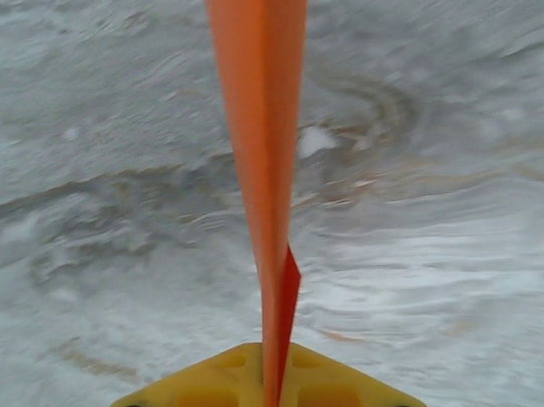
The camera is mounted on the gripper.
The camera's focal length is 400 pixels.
So how far away from us is the spot at 372,21 in this picture? Measure in meters. Just the number.
0.237
How far from the spot at 174,237 is the spot at 422,5? Measure in meters. Just the number.
0.203
Depth estimate for the spot at 354,86, please. Measure in meters. Just the number.
0.235
The spot at 29,329 is it farther from camera than the spot at 442,328?
Yep.
